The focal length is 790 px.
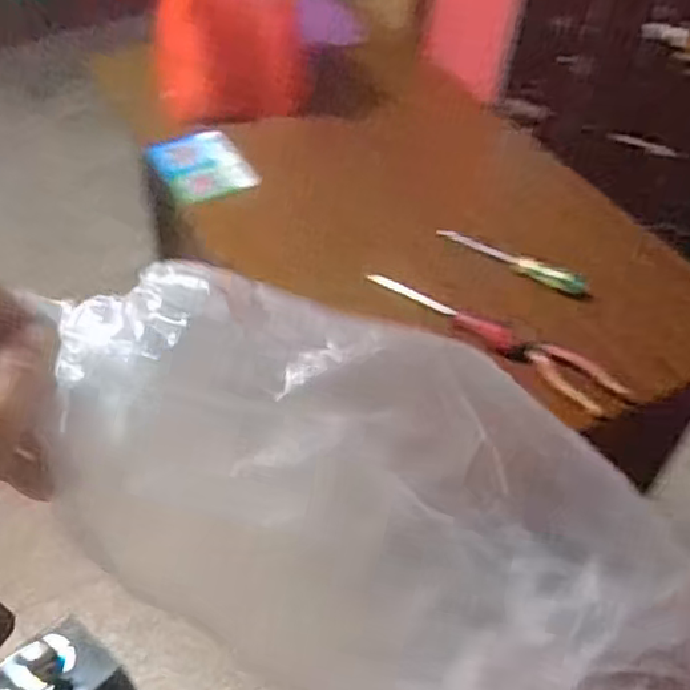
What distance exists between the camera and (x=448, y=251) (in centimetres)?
119.7

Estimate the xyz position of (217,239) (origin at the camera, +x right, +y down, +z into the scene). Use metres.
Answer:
(-0.190, -0.138, 1.175)

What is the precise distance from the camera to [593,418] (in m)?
0.957

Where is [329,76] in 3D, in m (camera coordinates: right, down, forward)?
(-0.043, -0.448, 1.537)

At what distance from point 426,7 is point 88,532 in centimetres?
193.4

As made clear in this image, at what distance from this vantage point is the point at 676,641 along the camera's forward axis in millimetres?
464

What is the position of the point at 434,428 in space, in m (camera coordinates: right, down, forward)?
(0.046, 0.049, 0.440)

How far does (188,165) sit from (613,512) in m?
0.986

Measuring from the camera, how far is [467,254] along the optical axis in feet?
3.895

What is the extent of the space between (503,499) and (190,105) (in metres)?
1.153

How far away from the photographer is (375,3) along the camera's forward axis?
213.4 centimetres

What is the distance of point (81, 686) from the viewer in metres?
0.543

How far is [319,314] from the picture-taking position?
46.4 centimetres

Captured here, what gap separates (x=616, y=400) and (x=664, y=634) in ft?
1.710

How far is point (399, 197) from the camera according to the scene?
129.3cm

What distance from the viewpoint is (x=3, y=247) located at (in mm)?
1970
